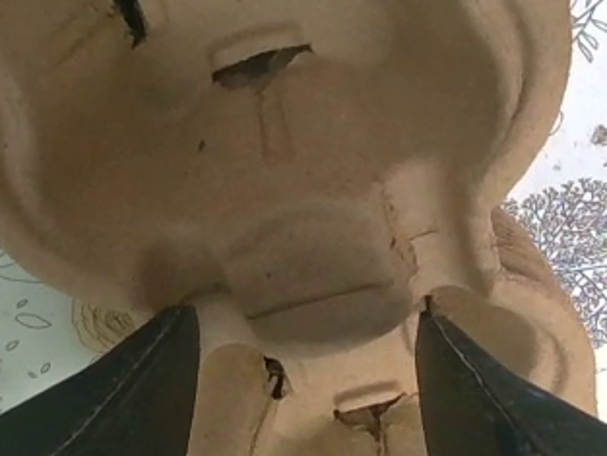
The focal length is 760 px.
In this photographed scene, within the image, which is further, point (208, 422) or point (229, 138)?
point (208, 422)

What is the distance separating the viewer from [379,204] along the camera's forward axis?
5.45 inches

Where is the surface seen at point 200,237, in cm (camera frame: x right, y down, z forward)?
(-1.9, 0.2, 14.0)

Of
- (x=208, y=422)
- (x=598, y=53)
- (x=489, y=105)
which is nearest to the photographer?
(x=489, y=105)

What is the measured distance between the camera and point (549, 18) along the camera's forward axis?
0.120 metres

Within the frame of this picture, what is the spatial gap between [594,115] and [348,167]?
10.6cm

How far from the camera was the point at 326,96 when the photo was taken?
152mm

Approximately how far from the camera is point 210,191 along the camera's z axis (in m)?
0.144

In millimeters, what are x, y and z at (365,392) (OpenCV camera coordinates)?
(17, 45, 208)

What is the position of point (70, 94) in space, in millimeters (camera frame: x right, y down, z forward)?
(-41, -24, 135)

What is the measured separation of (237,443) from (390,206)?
0.078 meters

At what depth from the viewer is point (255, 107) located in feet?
0.508

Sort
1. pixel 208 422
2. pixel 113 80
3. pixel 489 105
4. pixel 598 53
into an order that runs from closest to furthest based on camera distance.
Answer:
pixel 489 105
pixel 113 80
pixel 208 422
pixel 598 53

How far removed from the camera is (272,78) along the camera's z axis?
0.522ft

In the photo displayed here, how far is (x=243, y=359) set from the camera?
19.2cm

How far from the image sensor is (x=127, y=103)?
15.3cm

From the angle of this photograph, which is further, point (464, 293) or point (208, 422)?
point (208, 422)

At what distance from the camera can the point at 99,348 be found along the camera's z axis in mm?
233

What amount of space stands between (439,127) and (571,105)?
8.9cm

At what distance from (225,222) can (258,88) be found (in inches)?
1.36

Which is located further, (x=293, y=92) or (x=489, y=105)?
(x=293, y=92)

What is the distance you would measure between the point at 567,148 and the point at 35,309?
16.1cm

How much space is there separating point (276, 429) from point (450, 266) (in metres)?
0.080
